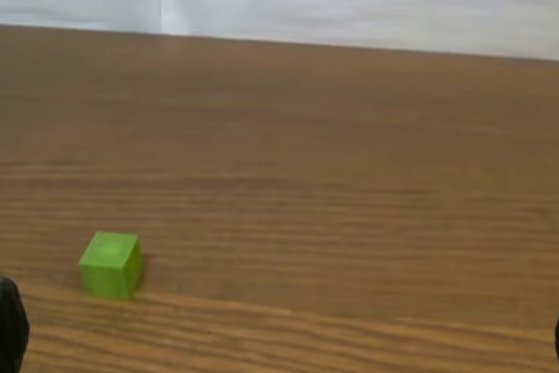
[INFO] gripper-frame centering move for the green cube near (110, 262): 10 centimetres left, 13 centimetres down
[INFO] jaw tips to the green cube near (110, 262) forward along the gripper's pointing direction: 16 centimetres
